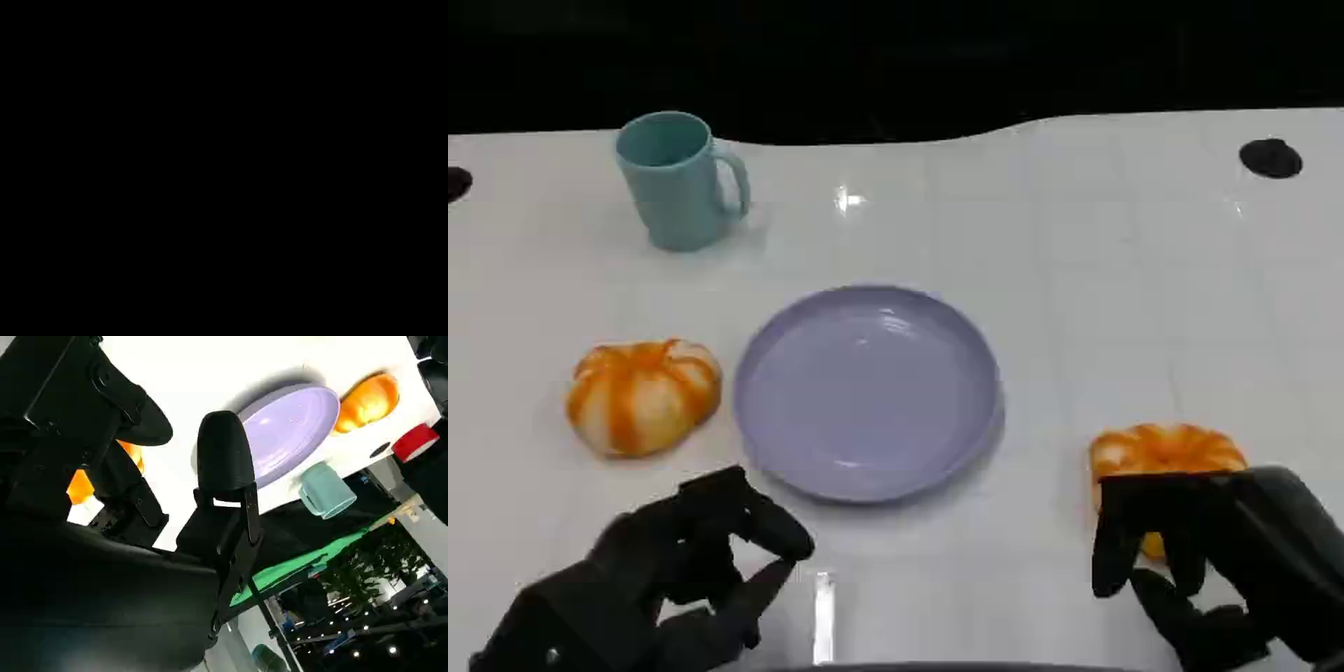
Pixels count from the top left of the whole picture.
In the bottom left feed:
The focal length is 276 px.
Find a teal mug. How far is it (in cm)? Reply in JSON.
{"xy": [325, 491], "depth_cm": 52.9}
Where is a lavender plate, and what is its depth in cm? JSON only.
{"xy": [294, 428], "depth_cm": 37.6}
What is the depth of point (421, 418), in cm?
60.7
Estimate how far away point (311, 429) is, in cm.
38.5
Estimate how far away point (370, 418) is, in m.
0.368
